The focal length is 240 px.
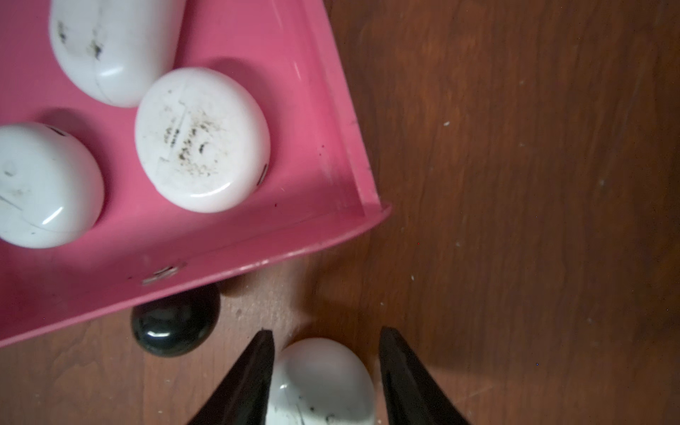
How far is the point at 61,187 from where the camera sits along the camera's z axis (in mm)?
94

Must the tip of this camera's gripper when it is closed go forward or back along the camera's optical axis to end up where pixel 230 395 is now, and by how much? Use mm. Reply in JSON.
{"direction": "back", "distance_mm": 30}

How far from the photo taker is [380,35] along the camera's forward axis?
0.099 meters

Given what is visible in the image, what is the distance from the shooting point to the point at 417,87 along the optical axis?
0.099 metres

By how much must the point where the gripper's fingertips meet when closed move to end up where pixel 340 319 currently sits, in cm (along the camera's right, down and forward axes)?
(0.4, -0.4, 1.3)

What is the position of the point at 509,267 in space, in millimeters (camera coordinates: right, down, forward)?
(76, 23, 100)

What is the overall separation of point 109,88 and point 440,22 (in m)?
0.128

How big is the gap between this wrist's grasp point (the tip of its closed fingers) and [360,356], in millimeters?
23

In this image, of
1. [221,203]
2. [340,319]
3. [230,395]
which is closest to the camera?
[230,395]

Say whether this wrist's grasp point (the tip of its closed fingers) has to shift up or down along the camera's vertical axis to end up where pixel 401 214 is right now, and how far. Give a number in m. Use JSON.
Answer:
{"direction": "up", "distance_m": 0.049}

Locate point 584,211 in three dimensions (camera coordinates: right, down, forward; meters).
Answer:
(0.102, 0.001, 0.096)

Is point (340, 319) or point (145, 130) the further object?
point (340, 319)

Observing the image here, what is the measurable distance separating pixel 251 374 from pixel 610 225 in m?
0.143

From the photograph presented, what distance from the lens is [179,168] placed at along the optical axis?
8.4 centimetres

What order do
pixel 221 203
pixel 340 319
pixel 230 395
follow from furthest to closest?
pixel 340 319
pixel 221 203
pixel 230 395

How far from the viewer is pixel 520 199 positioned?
98 millimetres

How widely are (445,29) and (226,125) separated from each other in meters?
0.092

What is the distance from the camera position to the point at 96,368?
0.130 metres

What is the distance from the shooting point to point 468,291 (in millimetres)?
103

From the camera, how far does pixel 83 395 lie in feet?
0.436

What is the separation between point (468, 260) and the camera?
10.2 cm

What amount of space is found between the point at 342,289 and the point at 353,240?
0.022 meters

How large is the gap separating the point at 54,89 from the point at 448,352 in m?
0.211

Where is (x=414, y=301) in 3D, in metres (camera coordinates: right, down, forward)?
(0.037, 0.038, 0.105)

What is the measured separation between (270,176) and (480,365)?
0.121 meters

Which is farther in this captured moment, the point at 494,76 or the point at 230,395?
the point at 494,76
